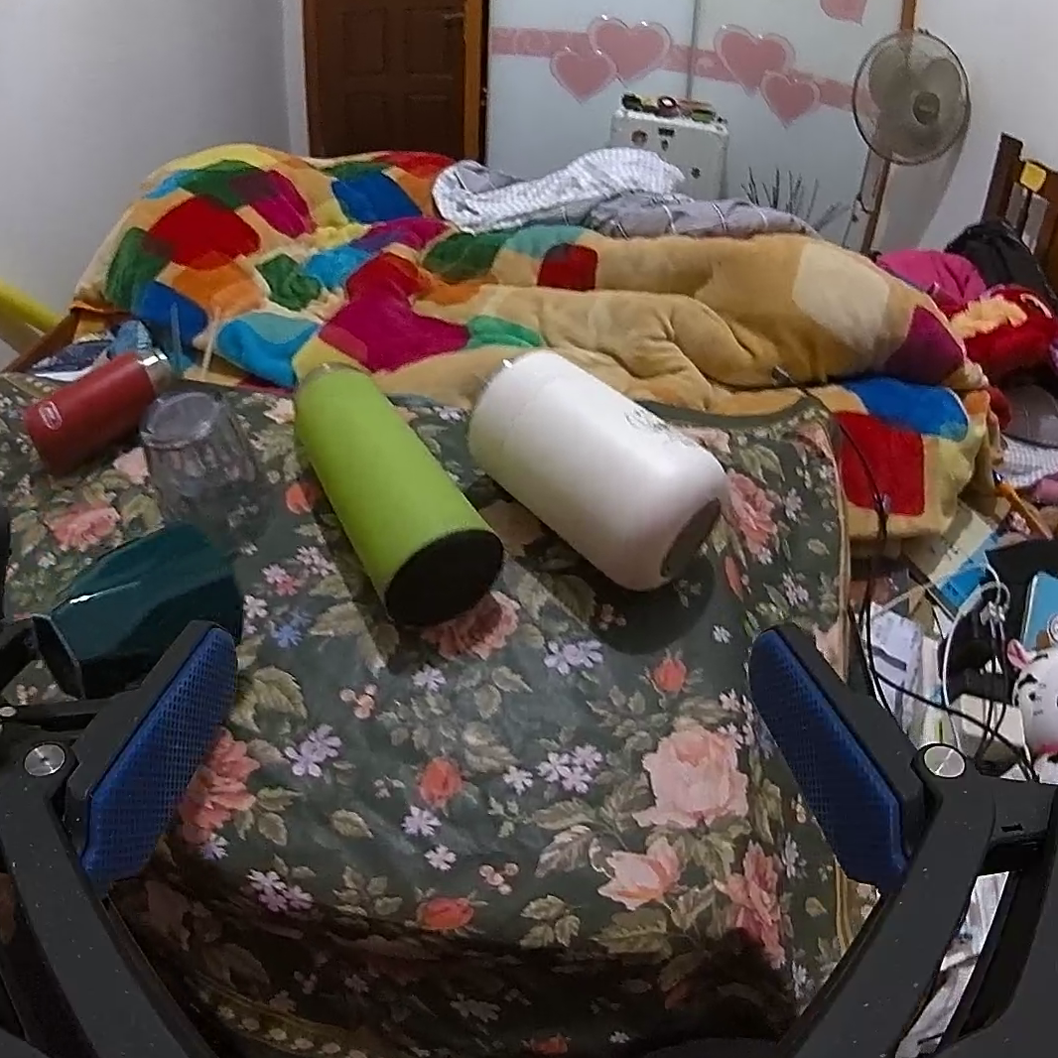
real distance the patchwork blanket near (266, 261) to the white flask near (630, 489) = 28.3 inches.
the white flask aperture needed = 3.0 inches.
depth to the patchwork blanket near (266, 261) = 32.0 inches.
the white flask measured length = 5.6 inches.
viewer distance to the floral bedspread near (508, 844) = 8.8 inches.
